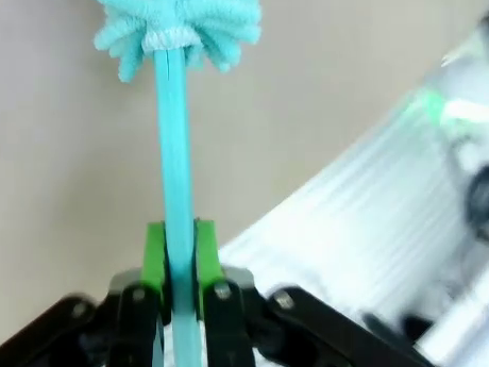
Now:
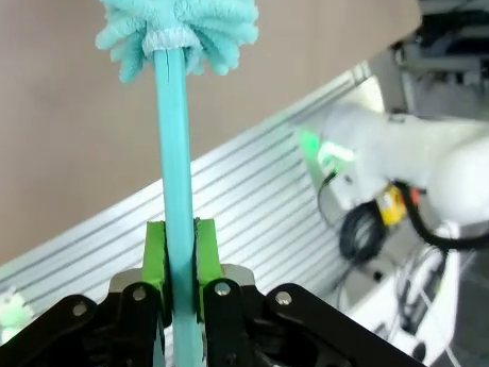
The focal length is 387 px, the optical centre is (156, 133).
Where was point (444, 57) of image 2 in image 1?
out of view
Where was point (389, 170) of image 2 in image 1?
out of view
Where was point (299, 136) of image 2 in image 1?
[423, 98]
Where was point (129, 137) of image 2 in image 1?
[272, 132]
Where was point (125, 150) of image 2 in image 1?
[270, 150]
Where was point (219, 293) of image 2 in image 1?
on the gripper
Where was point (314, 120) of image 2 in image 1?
[435, 77]
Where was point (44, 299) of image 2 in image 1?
hidden
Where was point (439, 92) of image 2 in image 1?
out of view
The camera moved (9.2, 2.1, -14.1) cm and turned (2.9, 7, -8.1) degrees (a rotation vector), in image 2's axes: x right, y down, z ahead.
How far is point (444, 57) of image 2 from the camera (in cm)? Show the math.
Match in image 1: out of view, so can't triangulate
Depth ≈ 154.7 cm
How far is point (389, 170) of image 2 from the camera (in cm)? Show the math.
Match in image 1: out of view, so can't triangulate
Depth ≈ 58.3 cm
